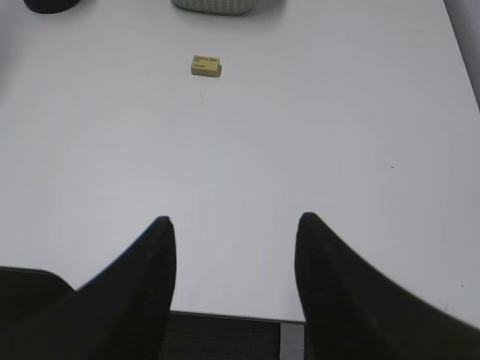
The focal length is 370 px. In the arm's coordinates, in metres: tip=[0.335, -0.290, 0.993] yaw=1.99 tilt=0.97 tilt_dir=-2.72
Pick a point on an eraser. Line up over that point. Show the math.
Eraser: pixel (204, 65)
Where the gripper would land: (237, 330)
Gap right in the picture ~ -0.035 m
Gap up in the picture ~ 0.286 m
Picture right, in the arm's axes = (cos(yaw), sin(yaw)) = (cos(1.99), sin(1.99)) = (-0.407, 0.913)
Picture up, in the arm's axes = (-sin(yaw), cos(yaw)) = (-0.913, -0.407)
Move = gap right * picture right + gap up * picture up = -0.035 * (-0.407, 0.913) + 0.286 * (-0.913, -0.407) = (-0.247, -0.148) m
Goal = tip + move = (0.335, -0.290) + (-0.247, -0.148) = (0.088, -0.438) m
Distance to move = sqrt((-0.247)**2 + (-0.148)**2) = 0.288 m
Already lined up (within 0.02 m)? 0.288 >= 0.02, so no
